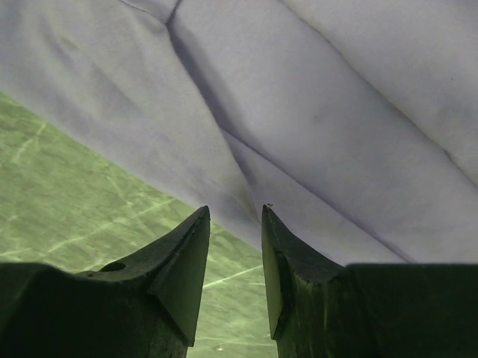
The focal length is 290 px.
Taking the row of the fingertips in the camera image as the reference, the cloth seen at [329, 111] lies above it.
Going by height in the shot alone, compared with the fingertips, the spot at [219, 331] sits lower.
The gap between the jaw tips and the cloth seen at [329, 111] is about 7.0 cm.
